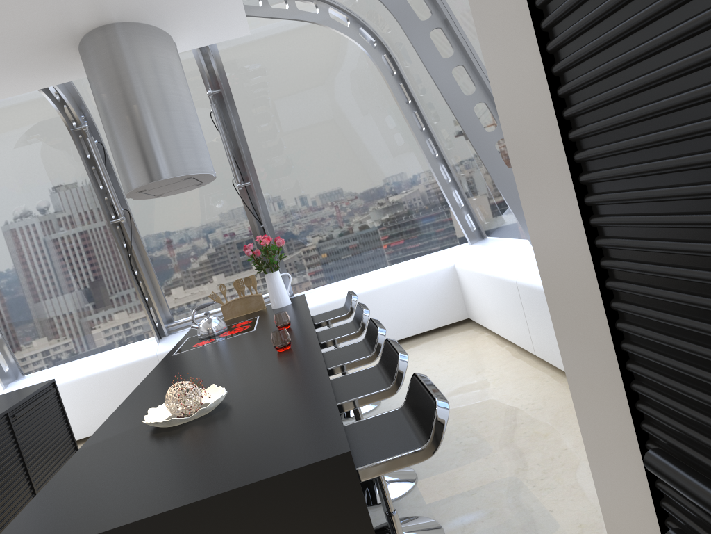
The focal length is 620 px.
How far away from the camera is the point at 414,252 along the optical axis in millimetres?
6671

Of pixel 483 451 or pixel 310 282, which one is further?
pixel 310 282

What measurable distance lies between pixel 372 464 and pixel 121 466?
0.87 m

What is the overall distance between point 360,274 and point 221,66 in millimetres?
2520

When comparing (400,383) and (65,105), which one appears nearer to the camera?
(400,383)

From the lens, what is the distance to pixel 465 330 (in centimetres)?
603

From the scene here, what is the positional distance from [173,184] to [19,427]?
1834mm

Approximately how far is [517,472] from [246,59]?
14.0 feet

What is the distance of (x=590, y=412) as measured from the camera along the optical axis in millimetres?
1098

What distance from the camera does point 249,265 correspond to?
20.9ft

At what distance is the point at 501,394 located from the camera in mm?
4083

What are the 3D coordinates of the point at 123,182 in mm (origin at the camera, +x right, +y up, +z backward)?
(-1469, 535, -3906)

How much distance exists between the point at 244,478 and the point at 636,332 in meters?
1.14

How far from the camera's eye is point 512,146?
3.60 ft

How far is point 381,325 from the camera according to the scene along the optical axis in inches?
124

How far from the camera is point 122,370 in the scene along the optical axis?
5926mm

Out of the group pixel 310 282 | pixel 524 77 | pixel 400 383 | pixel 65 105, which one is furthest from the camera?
pixel 310 282

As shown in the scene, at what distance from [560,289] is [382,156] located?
17.4 ft

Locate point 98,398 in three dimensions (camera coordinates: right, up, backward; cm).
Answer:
(-247, -126, -592)

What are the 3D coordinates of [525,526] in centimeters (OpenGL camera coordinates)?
(71, -107, -255)

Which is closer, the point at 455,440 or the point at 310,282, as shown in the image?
the point at 455,440

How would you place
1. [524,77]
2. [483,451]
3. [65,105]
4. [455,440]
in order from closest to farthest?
[524,77], [483,451], [455,440], [65,105]

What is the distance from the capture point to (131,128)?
3714mm
